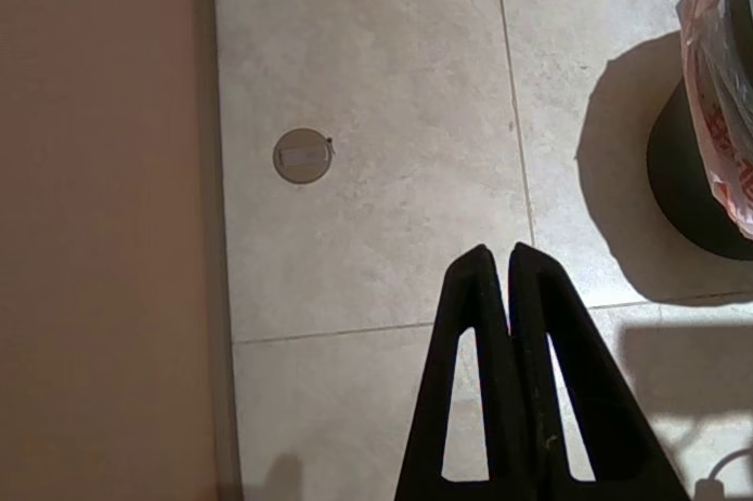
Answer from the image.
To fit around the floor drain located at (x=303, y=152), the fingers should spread 6.0 centimeters.
